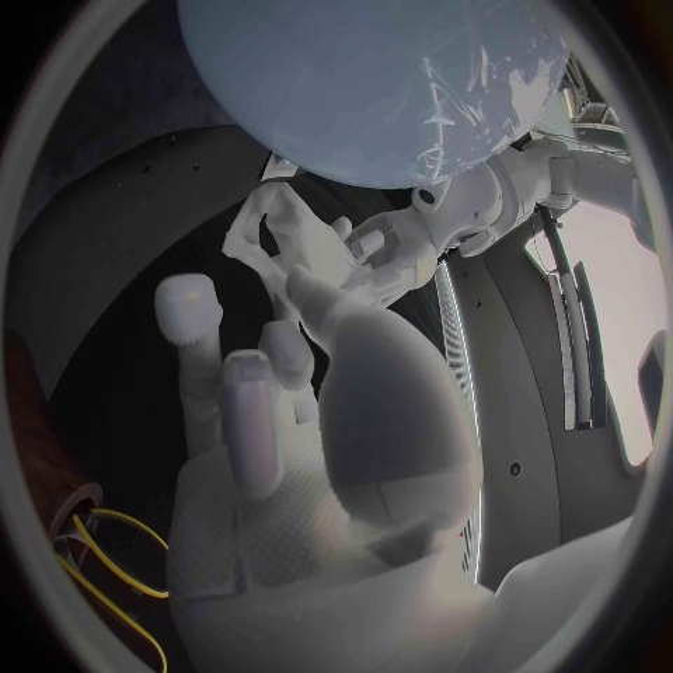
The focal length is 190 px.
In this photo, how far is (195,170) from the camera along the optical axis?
0.465 feet

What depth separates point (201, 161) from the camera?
5.54 inches

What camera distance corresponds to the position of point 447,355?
1.61 m
